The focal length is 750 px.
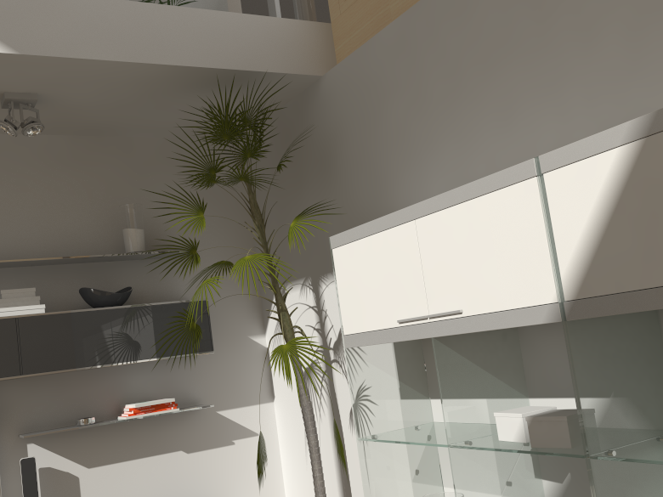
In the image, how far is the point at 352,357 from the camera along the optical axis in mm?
3148

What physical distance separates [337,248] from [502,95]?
0.90 m

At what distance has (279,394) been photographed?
15.1ft

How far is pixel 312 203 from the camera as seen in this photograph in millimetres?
4128

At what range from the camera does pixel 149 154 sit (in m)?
4.58

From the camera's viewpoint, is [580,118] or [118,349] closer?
[580,118]

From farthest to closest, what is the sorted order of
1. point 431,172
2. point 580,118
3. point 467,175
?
point 431,172, point 467,175, point 580,118

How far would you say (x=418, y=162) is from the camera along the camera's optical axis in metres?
3.30

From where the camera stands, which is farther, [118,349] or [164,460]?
[164,460]

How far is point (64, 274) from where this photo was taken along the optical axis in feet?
13.8

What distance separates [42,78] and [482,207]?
223 cm

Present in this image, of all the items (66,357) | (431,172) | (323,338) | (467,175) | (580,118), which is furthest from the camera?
(323,338)

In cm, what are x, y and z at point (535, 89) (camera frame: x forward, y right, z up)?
(269, 72, 56)

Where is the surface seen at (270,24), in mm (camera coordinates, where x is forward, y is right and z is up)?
(3861, -310, 1144)

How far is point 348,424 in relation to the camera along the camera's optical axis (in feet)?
12.9

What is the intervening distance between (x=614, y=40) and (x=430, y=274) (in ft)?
3.13

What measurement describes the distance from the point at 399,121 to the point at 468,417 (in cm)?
140

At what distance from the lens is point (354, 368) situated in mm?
3143

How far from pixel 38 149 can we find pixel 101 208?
0.47 meters

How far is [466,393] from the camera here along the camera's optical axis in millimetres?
2652

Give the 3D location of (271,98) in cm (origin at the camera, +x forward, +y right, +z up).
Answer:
(420, -33, 84)

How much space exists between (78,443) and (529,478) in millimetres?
2503

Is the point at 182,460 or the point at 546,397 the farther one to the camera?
the point at 182,460
